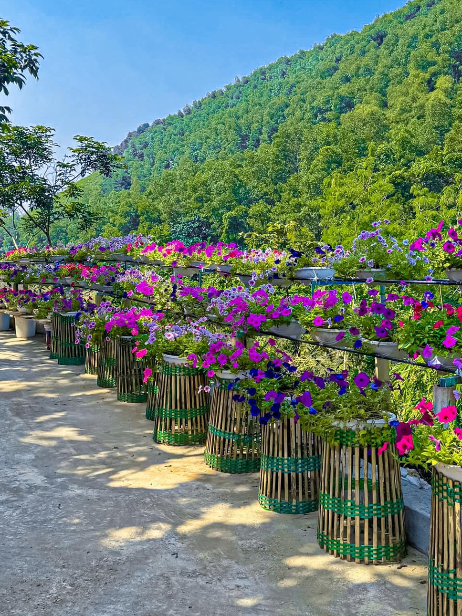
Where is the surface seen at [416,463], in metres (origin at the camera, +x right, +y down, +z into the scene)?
(0.76, 0.63, 2.47)

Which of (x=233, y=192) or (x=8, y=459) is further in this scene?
(x=233, y=192)

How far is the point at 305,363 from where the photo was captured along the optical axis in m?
4.50

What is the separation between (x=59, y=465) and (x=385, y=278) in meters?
2.69

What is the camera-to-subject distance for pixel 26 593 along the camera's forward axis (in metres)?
2.83

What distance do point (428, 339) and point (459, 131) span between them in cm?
4848

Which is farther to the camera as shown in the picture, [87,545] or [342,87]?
[342,87]

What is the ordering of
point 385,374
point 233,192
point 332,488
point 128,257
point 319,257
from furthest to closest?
1. point 233,192
2. point 128,257
3. point 319,257
4. point 385,374
5. point 332,488

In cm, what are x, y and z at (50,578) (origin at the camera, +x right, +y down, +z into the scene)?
(-83, 125, 295)

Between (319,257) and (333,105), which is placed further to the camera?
(333,105)

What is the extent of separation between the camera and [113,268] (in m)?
8.35

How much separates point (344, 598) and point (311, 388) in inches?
41.2

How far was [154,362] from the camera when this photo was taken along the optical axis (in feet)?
18.5

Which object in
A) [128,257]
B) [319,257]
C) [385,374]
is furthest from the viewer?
[128,257]

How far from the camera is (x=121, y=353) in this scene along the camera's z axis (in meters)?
6.21

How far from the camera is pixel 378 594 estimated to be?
2.70m

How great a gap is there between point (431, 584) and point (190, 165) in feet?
248

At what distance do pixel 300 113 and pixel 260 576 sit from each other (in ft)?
245

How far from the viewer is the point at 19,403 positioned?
6.37m

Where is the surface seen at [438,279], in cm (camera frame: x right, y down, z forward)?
(106, -14, 305)

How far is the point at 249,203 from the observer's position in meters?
62.9

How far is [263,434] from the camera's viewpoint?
3.61 meters

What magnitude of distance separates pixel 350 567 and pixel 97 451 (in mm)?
2440
